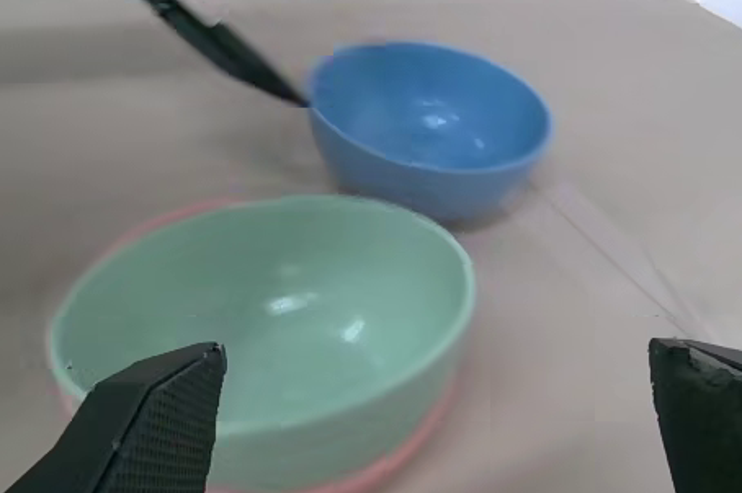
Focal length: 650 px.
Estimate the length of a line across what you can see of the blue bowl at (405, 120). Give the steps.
Actual size ≈ 12.3 cm
Edges: (309, 88), (533, 163)
Size in the image = √((533 − 309)² + (163 − 88)²) = 236 px
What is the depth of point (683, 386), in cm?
8.9
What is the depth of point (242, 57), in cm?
30.3
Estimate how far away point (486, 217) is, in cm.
36.5
